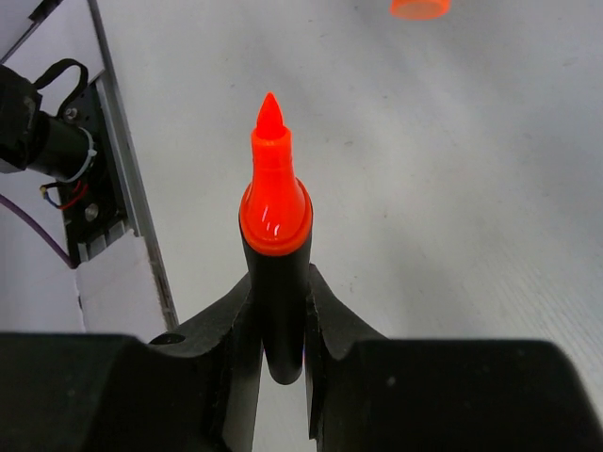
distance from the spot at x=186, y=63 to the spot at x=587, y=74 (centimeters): 35.7
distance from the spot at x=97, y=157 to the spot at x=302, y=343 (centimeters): 38.9
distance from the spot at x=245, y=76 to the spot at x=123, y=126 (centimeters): 16.6
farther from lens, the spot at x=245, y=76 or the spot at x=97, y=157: spot at x=97, y=157
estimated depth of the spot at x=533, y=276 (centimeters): 21.7
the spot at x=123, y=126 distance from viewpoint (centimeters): 41.9
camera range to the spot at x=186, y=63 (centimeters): 39.6
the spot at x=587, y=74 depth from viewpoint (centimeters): 22.7
